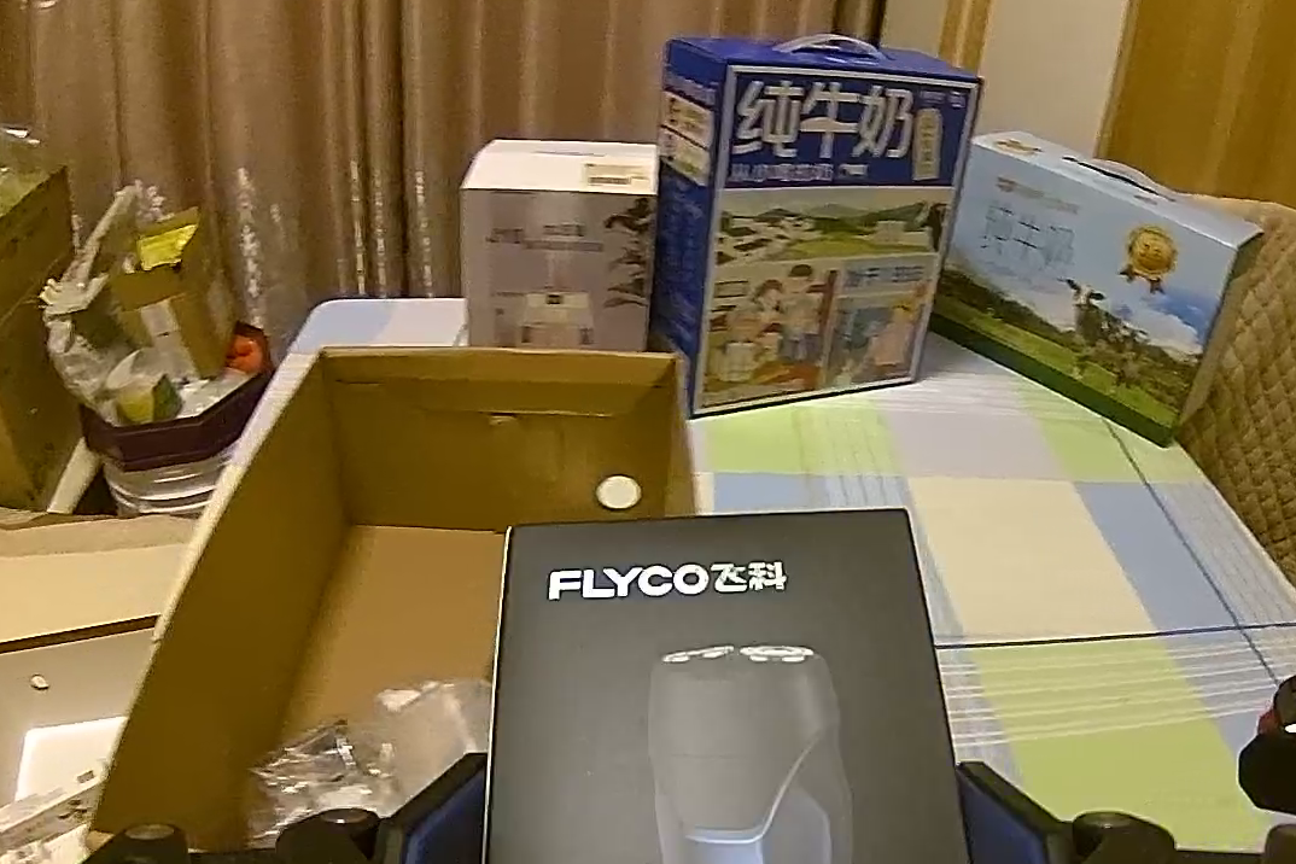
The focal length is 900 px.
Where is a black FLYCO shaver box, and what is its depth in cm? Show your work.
Position in the image: (723, 817)
Endpoints: (490, 771), (952, 779)
Apparent span = sqrt((952 - 490)^2 + (779 - 771)^2) = 462 px
Real span ≈ 7.4 cm
Distance = focal length * real span / apparent span = 900 * 7.4 / 462 = 14.4 cm
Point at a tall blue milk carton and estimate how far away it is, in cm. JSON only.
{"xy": [810, 164], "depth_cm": 59.0}
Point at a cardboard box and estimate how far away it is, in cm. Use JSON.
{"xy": [1085, 278], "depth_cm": 72.8}
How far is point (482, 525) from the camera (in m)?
0.555
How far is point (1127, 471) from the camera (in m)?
0.711
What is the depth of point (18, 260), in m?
0.876
